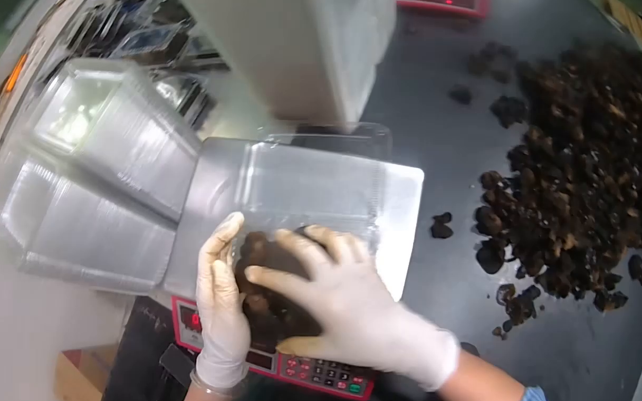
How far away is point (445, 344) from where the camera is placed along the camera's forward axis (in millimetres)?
238

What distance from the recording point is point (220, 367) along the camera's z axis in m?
0.25

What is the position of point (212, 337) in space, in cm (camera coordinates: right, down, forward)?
(-9.1, 11.4, 24.4)

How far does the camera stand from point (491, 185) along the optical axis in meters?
0.43

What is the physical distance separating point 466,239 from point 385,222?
0.16 meters

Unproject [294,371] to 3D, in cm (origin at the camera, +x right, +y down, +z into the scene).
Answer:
(-3.1, 22.0, 37.6)

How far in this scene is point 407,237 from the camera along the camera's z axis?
34.9 cm

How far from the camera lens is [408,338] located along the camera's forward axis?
23.2 cm

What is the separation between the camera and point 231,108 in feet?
1.82

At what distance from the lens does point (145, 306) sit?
0.75 metres

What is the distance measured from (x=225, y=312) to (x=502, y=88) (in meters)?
0.54

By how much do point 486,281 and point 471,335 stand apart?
0.257ft

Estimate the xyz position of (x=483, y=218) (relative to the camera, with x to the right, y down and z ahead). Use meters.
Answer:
(0.233, 0.017, 0.424)

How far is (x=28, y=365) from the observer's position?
629 mm

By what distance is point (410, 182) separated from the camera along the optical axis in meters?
0.36

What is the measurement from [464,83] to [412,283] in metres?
0.34
